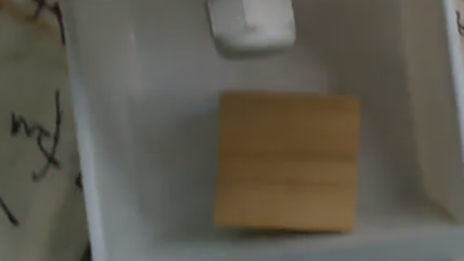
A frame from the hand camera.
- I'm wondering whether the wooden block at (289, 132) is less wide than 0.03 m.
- no
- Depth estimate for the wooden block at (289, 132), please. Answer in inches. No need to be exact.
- 12 in
